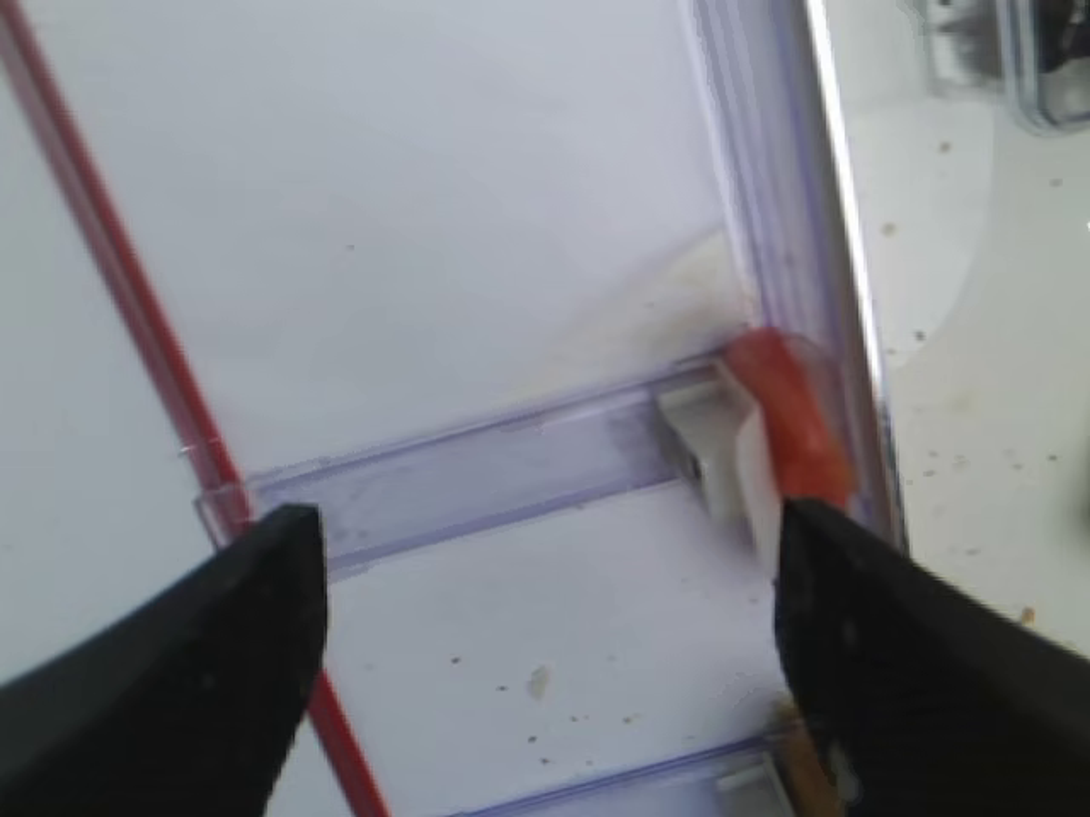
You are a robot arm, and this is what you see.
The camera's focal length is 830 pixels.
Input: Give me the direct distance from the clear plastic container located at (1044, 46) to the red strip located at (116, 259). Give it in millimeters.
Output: About 241 mm.
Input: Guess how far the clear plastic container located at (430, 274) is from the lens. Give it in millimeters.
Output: The clear plastic container located at (430, 274) sits about 227 mm away.
